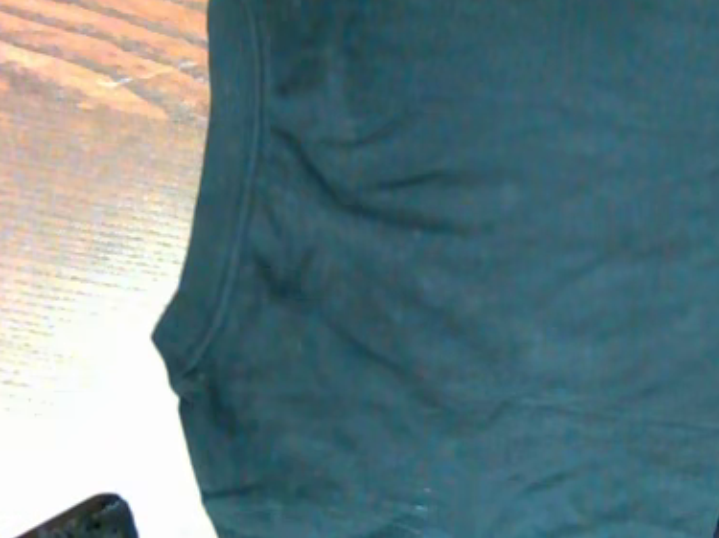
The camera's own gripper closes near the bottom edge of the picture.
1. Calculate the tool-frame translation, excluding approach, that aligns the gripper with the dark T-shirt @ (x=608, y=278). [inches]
Right: 3.5in; down: 2.0in
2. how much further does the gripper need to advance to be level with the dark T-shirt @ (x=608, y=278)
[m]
0.212m
